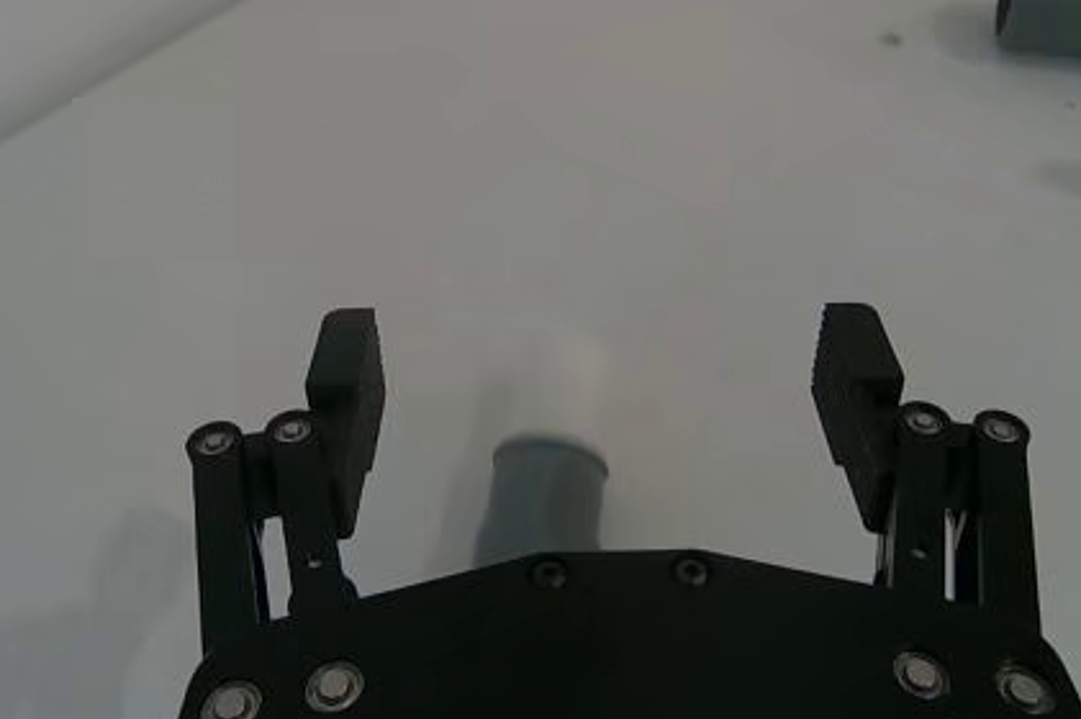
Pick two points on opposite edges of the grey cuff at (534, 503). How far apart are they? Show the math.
Physical size ≈ 2.4 cm
Endpoints: (488, 498), (603, 511)
Apparent size = √((603 - 488)² + (511 - 498)²) = 116 px
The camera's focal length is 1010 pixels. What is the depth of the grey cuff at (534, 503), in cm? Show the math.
Depth = focal length · physical size / apparent size = 1010 · 2.4 / 116 = 20.9 cm
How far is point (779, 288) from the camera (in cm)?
25.6
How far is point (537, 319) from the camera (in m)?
0.243
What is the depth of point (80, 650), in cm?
19.5
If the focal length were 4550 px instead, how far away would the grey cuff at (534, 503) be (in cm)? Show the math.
Depth = focal length · physical size / apparent size = 4550 · 2.4 / 116 = 94.1 cm
